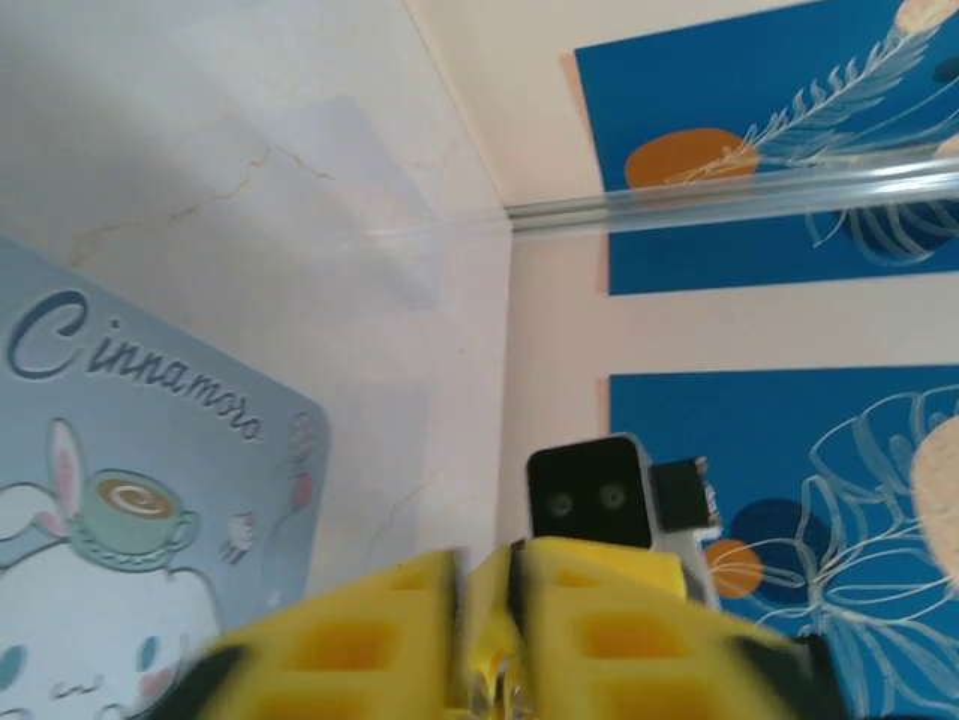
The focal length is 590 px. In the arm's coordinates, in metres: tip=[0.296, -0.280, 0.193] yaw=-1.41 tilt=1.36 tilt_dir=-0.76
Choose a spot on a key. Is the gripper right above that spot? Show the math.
Key: pixel (496, 695)
Spot straight below the gripper: (16, 559)
Offset right in the picture ≈ 0.013 m
Offset up in the picture ≈ -0.022 m
Picture right, in the arm's axes = (cos(yaw), sin(yaw)) = (cos(-1.41), sin(-1.41)) = (0.160, -0.987)
Picture up, in the arm's axes = (-sin(yaw), cos(yaw)) = (0.987, 0.160)
Move = offset right × picture right + offset up × picture up = 0.013 × (0.160, -0.987) + (-0.022) × (0.987, 0.160) = (-0.020, -0.016) m
New position = tip + move = (0.296, -0.280) + (-0.020, -0.016) = (0.276, -0.296) m
Distance to move = √((-0.020)² + (-0.016)²) = 0.026 m
Lined up (within 0.02 m)? 0.026 ≥ 0.02, so no
